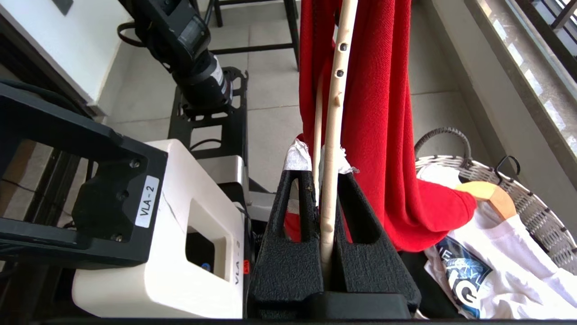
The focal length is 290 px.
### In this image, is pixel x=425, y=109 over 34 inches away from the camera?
yes

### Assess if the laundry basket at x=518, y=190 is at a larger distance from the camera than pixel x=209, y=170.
yes

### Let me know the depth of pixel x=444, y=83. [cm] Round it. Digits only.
118

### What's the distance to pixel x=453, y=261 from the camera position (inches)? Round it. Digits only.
20

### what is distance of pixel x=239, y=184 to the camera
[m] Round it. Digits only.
0.48

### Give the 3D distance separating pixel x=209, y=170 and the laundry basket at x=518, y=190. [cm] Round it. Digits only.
61

